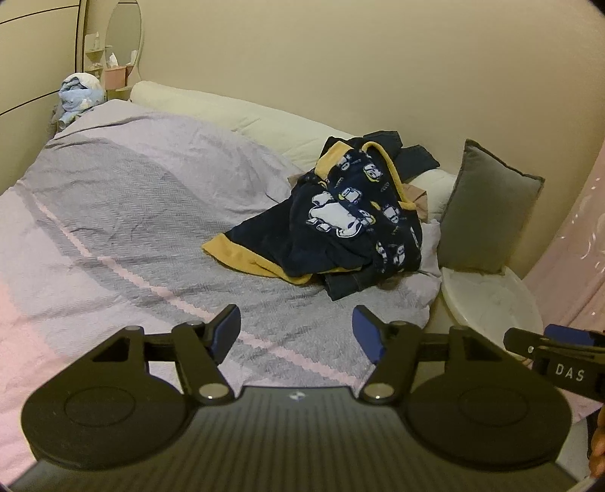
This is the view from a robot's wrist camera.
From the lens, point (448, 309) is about 0.770 m away.
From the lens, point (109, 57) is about 1.053 m away.
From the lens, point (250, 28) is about 0.844 m away.
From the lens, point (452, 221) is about 0.777 m away.
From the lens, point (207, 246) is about 0.672 m away.
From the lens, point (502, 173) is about 0.688 m away.
